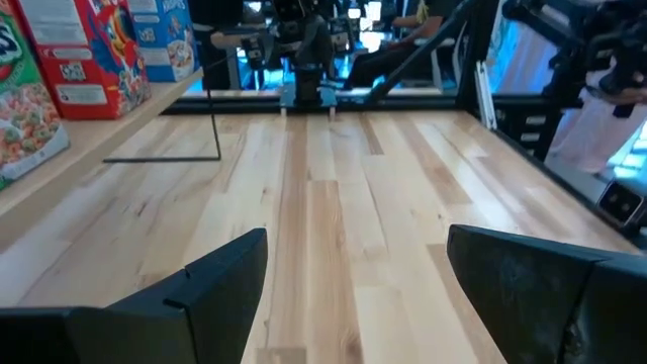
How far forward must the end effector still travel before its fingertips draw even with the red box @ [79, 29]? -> ~16.9 cm
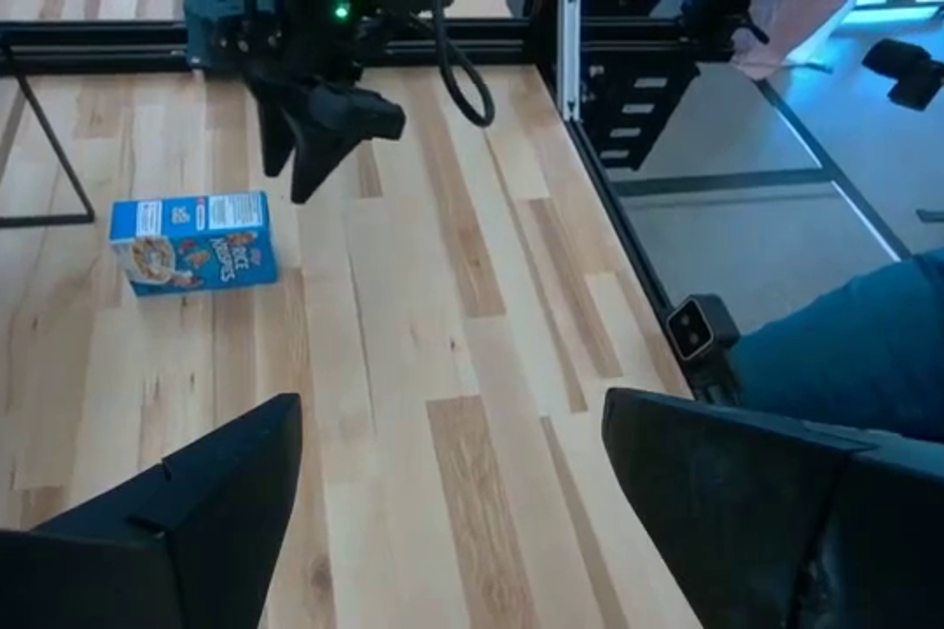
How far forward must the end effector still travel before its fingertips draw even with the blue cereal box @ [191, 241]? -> ~34.3 cm
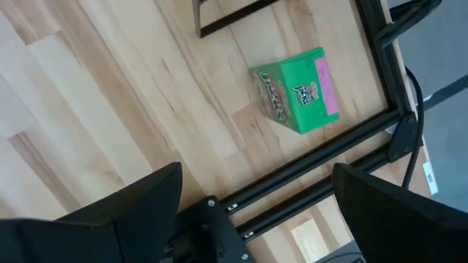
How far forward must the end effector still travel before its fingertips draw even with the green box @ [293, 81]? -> ~12.1 cm
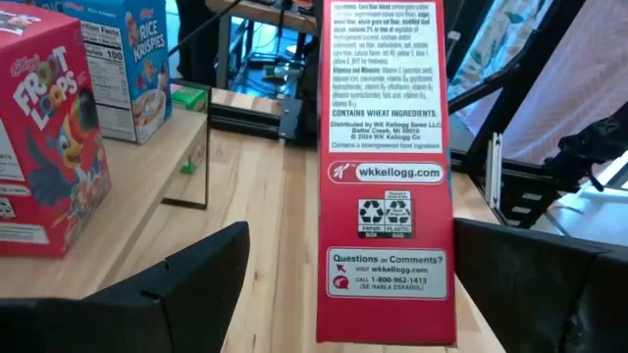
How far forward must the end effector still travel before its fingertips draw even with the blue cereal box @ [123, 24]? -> ~15.6 cm
